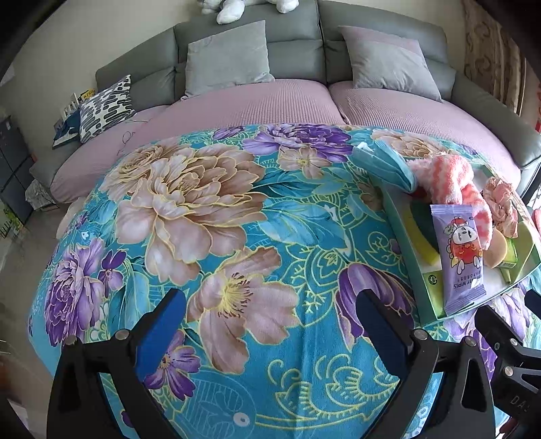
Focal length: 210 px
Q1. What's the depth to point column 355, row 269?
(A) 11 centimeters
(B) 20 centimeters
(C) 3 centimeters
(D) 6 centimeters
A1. B

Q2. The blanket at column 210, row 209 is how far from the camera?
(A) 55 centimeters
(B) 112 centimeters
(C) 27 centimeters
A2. C

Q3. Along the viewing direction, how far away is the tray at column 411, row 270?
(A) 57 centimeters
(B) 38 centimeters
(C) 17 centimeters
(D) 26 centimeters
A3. C

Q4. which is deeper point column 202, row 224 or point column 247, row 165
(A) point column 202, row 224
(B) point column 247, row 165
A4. B

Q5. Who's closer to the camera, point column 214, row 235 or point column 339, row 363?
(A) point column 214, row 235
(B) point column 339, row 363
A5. B

